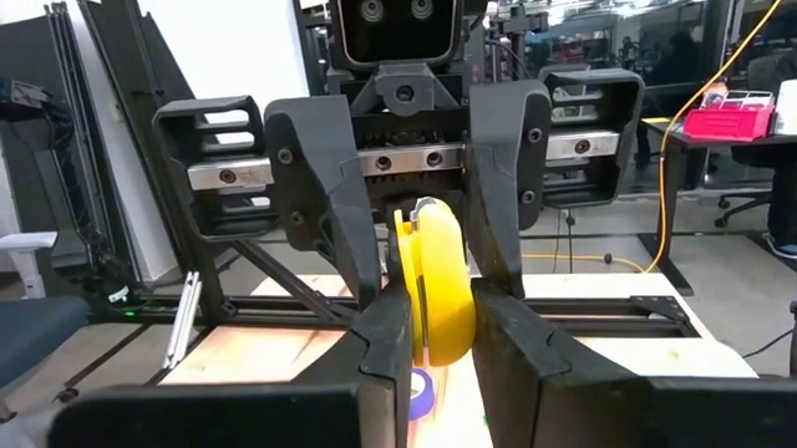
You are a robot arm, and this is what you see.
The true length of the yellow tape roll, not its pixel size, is 0.041 meters.
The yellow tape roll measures 0.015 meters across.
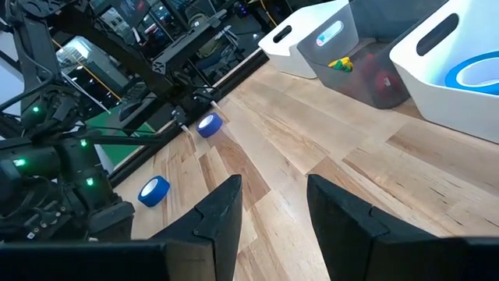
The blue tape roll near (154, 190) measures 0.061 meters across.
